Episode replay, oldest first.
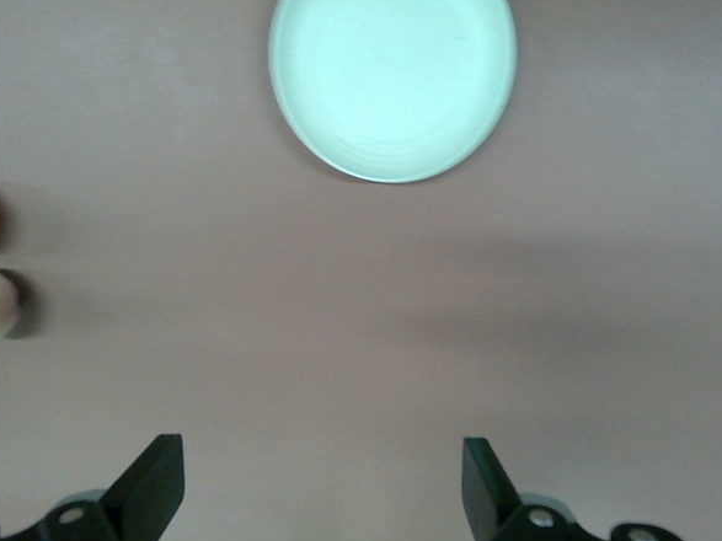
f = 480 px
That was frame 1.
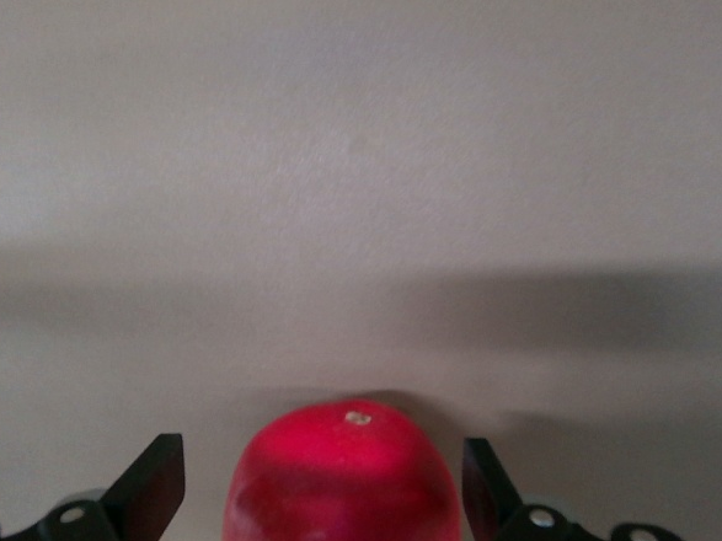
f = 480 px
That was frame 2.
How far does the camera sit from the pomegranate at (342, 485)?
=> About 140 millimeters
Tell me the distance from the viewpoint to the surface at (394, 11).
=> About 178 millimeters
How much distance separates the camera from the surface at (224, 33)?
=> About 194 millimeters
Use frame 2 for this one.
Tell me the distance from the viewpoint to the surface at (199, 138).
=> About 201 millimeters
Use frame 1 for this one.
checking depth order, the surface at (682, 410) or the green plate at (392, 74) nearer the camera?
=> The green plate at (392, 74)
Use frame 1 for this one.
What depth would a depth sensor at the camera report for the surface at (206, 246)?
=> About 517 millimeters
